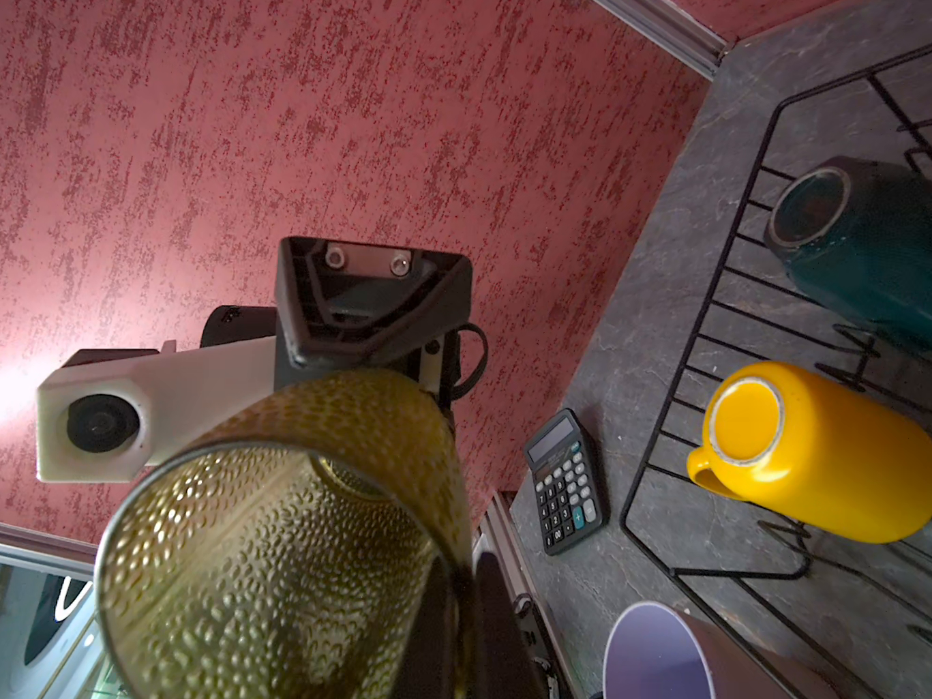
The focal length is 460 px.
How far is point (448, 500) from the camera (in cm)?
9.5
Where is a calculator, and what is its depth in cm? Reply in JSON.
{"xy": [558, 453], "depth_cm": 62.5}
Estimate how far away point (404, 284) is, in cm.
15.1
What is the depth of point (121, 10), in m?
0.55
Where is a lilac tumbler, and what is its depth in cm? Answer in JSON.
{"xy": [685, 685], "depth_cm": 30.9}
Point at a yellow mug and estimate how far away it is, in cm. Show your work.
Pixel: (803, 450)
Edge pixels: (800, 519), (845, 387)
Size in the image = √((845 − 800)² + (519 − 387)²) = 139 px
Real size ≈ 7.4 cm
Depth = focal length × real size ÷ size in the image = 460 × 7.4 ÷ 139 = 24.5 cm
